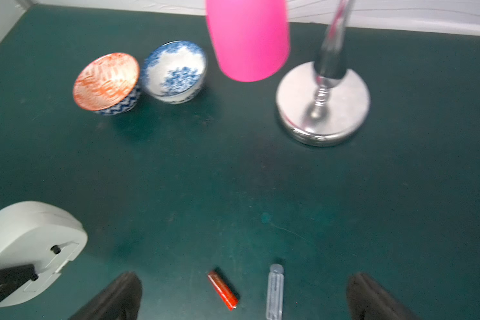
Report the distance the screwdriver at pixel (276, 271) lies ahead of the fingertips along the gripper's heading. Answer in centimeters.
about 13.6 cm

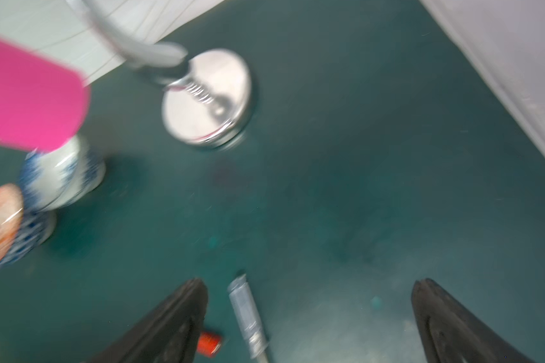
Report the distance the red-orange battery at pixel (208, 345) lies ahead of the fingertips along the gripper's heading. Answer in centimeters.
about 8.0 cm

